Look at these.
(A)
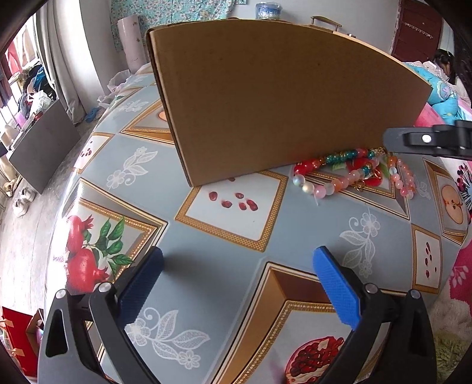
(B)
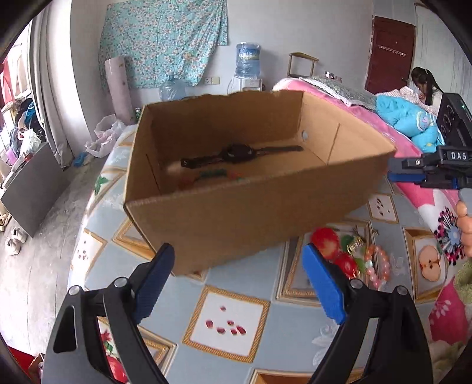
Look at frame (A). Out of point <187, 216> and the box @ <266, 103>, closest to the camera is the box @ <266, 103>.
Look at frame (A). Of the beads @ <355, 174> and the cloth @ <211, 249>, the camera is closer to the cloth.
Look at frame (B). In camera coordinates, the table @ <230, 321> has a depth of 0.141 meters.
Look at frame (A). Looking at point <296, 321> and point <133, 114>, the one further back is point <133, 114>.
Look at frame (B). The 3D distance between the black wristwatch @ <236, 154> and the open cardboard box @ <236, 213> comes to 0.193 meters.
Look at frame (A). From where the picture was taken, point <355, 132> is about 0.133 meters away.
